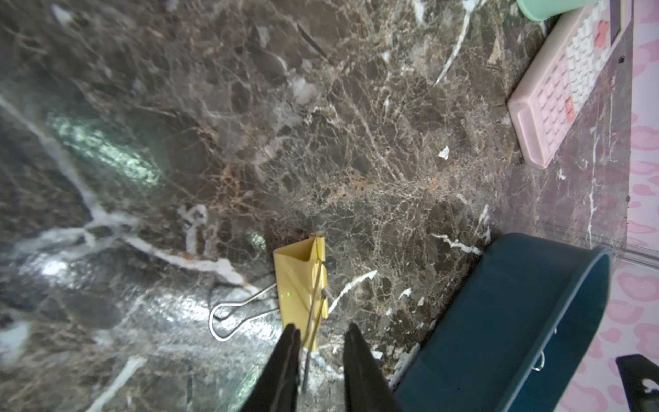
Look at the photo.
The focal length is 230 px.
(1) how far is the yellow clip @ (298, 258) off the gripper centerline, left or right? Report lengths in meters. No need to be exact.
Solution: 0.01 m to the left
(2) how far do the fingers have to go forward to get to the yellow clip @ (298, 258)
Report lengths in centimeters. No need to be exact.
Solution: About 2 cm
